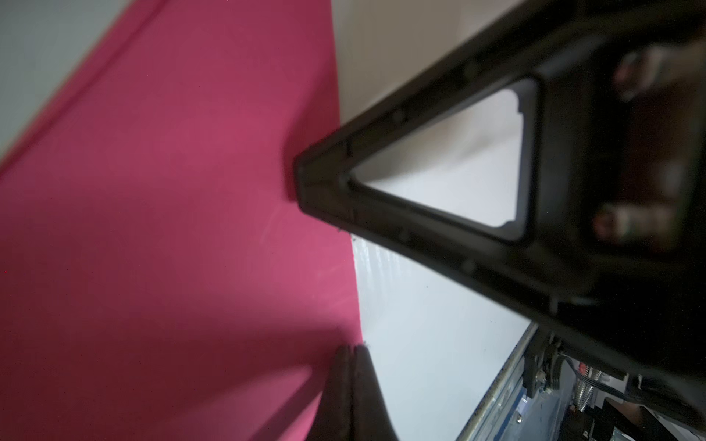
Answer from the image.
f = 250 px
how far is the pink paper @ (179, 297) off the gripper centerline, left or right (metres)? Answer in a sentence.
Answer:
Laterally, the pink paper lies away from the gripper tips by 0.046 m to the left.
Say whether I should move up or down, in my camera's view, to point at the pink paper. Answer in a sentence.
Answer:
Pointing the TCP at the pink paper means moving it in the image up.
